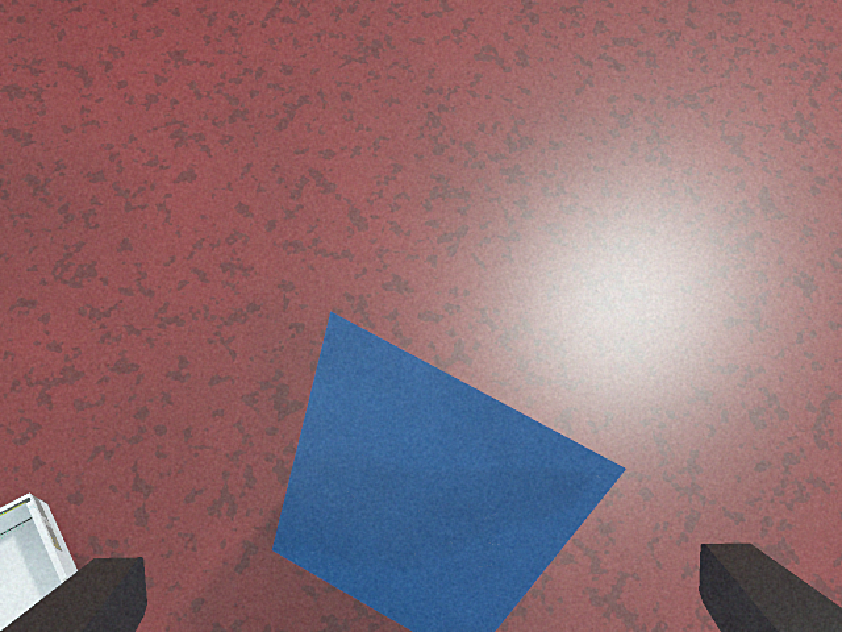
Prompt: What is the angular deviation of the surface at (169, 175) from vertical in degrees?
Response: 90°

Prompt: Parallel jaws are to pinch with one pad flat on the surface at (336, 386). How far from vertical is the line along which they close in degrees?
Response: 70°

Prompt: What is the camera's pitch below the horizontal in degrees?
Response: 66°

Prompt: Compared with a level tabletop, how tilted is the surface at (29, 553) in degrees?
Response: 0°

